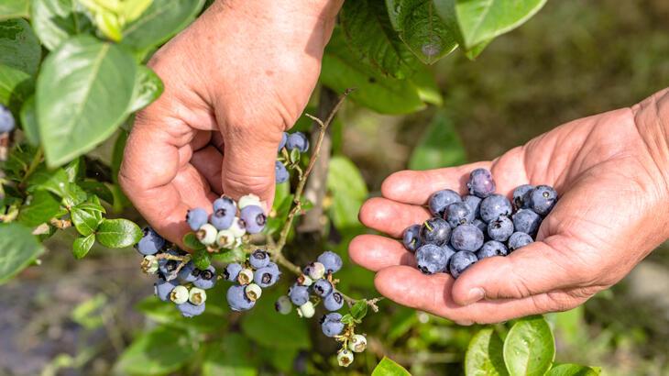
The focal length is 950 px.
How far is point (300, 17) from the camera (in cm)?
54.3
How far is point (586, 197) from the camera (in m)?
0.593
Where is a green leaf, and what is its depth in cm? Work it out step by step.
Location: (82, 96)
Opposite edges: (51, 165), (106, 43)
Size in the image = sqrt((106 - 51)^2 + (165 - 43)^2) = 134 px
True size: about 6.3 cm
Depth = focal length * true size / size in the image = 950 * 6.3 / 134 = 44.7 cm
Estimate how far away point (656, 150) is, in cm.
62.8
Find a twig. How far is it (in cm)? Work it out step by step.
Location: (301, 186)
Opposite edges: (279, 261), (348, 89)
Size in the image = sqrt((348 - 279)^2 + (261 - 89)^2) = 185 px
True size: about 11.8 cm
Depth = focal length * true size / size in the image = 950 * 11.8 / 185 = 60.6 cm
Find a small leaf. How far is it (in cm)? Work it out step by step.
Location: (118, 233)
Opposite edges: (96, 233), (143, 234)
Size in the image = sqrt((143 - 96)^2 + (234 - 233)^2) = 47 px
True size: about 2.7 cm
Depth = focal length * true size / size in the image = 950 * 2.7 / 47 = 54.6 cm
